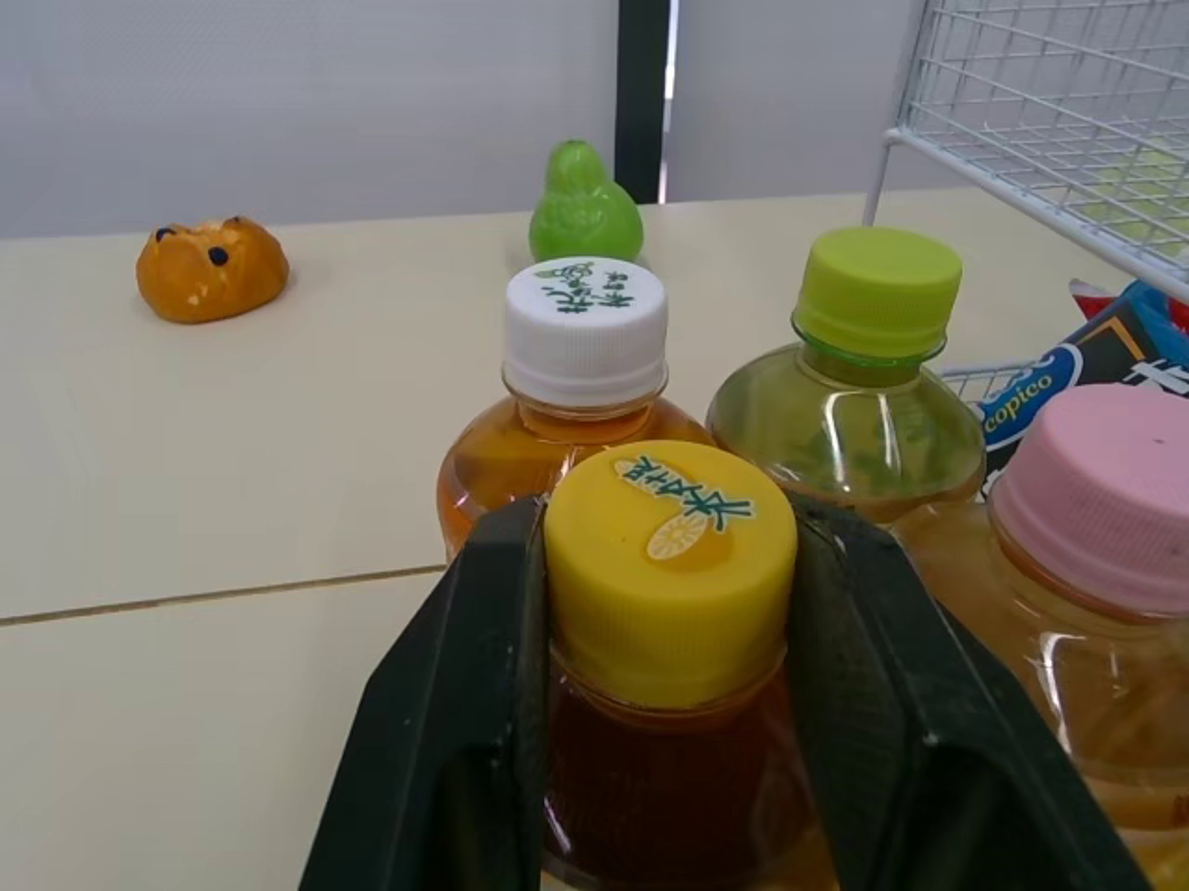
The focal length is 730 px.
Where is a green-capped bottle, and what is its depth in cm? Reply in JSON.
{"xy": [875, 299], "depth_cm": 13.7}
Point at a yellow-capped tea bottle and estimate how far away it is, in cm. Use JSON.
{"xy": [669, 557], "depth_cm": 8.1}
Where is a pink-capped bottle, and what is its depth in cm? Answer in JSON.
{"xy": [1115, 490], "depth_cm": 9.0}
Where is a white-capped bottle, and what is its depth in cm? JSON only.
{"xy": [586, 333], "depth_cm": 12.0}
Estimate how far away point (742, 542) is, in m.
0.08
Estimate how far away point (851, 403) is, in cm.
15.0
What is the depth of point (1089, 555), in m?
0.09
